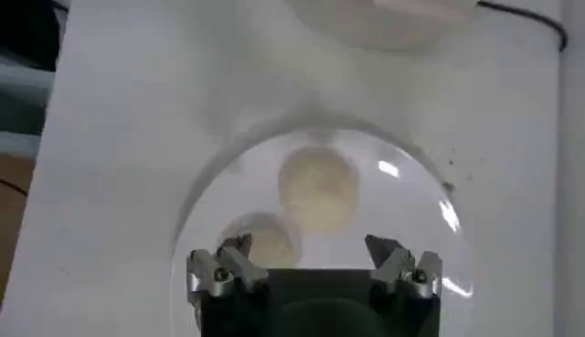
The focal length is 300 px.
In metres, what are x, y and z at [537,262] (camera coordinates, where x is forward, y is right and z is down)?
(0.379, 0.305, 0.111)

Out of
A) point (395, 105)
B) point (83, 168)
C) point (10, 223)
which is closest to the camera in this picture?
point (83, 168)

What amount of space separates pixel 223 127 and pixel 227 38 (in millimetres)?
101

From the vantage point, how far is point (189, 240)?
294 mm

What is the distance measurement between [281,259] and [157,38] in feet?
0.878

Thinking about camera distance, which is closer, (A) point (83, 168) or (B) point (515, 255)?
(A) point (83, 168)

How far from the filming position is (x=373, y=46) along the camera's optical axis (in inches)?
14.17

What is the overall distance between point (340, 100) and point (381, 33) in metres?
0.099

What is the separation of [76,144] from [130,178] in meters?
0.061

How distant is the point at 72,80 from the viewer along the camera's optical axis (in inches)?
11.86

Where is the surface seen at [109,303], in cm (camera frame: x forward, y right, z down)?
(29.2, -18.2, 12.5)

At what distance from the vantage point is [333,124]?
346mm

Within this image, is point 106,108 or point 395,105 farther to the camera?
point 395,105

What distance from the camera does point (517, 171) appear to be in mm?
382

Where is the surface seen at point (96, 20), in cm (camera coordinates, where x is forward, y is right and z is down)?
(31.0, -20.7, -15.9)

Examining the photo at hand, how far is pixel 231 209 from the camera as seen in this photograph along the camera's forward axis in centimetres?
30.6

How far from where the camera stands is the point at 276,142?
1.042 feet

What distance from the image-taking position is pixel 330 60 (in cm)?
35.1

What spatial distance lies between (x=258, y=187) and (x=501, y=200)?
30.3 centimetres

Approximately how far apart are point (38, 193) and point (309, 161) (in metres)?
0.267

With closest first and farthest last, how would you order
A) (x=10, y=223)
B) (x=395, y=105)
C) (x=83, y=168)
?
(x=83, y=168) → (x=395, y=105) → (x=10, y=223)

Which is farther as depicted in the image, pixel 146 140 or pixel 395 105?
pixel 395 105

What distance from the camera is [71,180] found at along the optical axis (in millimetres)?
294
